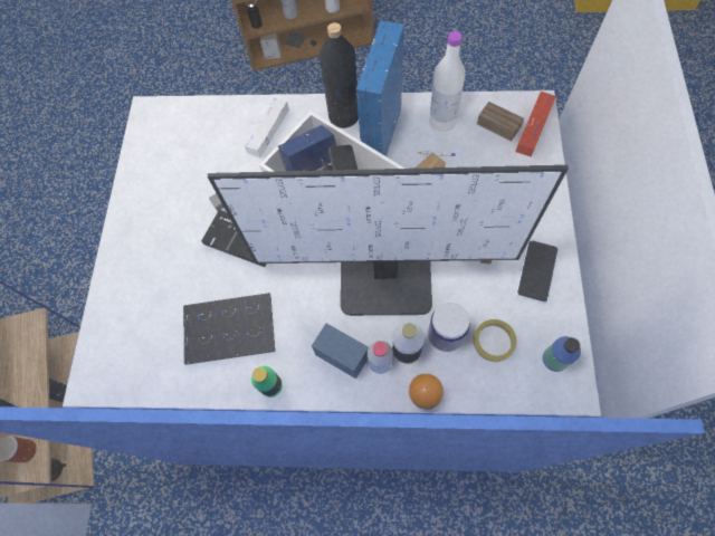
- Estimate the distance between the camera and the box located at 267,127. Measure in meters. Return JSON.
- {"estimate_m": 1.50}
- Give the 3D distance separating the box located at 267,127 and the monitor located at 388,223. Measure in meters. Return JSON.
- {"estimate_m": 0.62}
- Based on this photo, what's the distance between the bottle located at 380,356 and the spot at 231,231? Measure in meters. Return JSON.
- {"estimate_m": 0.52}
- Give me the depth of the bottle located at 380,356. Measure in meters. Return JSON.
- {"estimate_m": 1.16}
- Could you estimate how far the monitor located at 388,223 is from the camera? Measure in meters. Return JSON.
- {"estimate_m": 1.05}
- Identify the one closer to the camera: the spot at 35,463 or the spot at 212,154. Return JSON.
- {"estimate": "spot at 212,154"}
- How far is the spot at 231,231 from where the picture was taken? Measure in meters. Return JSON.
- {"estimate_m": 1.39}
